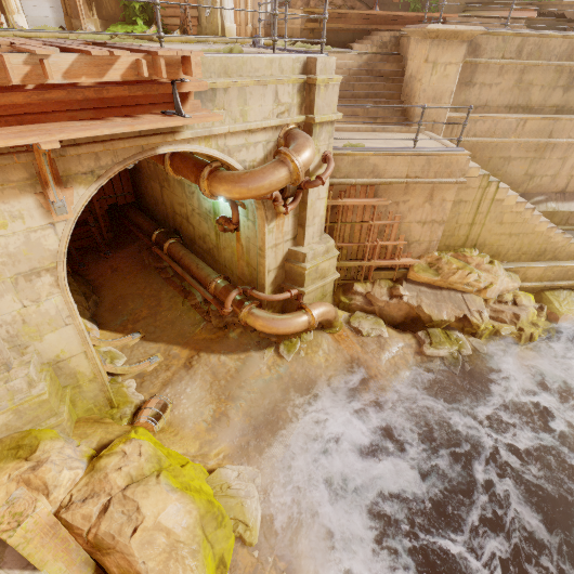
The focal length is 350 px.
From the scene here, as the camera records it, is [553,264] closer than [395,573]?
No

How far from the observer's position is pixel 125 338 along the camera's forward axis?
9310 mm

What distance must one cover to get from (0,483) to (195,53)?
20.8ft

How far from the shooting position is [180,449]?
6863mm

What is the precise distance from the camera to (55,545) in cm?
413

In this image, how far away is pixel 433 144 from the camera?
926 cm

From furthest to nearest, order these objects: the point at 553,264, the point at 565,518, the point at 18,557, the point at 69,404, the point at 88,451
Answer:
the point at 553,264
the point at 565,518
the point at 69,404
the point at 88,451
the point at 18,557

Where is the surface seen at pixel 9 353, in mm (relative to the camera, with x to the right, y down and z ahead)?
(-4282, 1026, 5328)

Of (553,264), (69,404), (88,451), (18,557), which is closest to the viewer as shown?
(18,557)

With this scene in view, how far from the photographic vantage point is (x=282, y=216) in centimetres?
795

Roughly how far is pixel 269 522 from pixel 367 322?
18.6ft

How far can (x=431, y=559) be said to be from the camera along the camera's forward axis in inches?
252

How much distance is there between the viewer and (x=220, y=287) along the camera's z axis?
949cm

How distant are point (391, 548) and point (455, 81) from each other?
11.5 m

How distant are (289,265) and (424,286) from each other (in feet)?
14.5

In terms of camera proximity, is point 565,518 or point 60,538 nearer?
point 60,538

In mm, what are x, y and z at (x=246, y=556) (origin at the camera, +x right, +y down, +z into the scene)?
(-669, 4419, 5703)

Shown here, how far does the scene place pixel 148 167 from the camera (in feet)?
38.5

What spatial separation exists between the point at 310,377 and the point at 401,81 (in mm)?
9646

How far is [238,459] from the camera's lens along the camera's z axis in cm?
702

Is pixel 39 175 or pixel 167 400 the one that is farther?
pixel 167 400

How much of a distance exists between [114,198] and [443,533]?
1420cm

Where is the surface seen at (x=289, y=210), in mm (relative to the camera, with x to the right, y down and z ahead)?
(57, -1664, 7546)
